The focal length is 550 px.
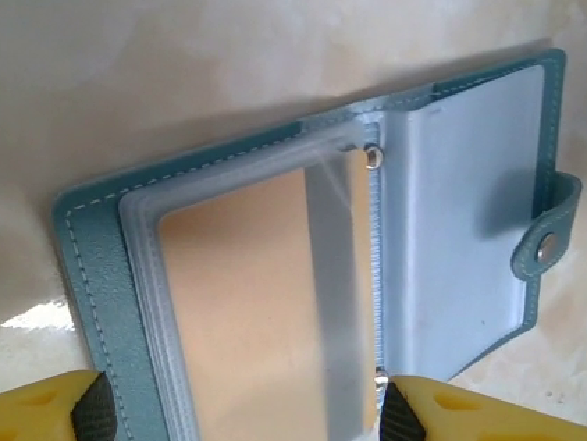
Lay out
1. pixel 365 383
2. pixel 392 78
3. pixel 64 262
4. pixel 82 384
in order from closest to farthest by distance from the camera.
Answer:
1. pixel 82 384
2. pixel 64 262
3. pixel 392 78
4. pixel 365 383

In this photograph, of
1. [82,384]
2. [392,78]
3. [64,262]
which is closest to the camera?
[82,384]

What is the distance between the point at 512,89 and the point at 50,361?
0.471ft

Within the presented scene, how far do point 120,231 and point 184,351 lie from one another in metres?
0.033

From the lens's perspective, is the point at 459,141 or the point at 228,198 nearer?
the point at 228,198

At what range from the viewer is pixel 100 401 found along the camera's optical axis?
86 millimetres

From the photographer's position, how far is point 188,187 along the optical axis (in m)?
0.111

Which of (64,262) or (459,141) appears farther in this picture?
(459,141)

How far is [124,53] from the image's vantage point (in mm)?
100

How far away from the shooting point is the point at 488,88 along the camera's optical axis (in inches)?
6.20

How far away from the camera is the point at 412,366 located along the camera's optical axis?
17.2cm

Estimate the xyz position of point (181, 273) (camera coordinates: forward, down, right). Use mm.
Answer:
(116, 11, -24)

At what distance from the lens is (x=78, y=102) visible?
0.321 ft

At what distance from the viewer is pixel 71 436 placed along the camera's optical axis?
0.073 m

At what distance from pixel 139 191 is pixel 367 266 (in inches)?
2.70

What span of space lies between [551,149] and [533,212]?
0.070ft

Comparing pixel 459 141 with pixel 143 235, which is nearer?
pixel 143 235

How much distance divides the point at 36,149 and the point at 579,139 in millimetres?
187

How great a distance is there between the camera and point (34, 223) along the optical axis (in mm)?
100

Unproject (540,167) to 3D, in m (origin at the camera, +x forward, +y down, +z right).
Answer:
(0.185, -0.017, 0.080)

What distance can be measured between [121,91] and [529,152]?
0.132 m

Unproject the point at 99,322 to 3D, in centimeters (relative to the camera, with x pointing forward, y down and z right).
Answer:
(11.2, 2.1, -4.0)

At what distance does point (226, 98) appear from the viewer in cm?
11.6
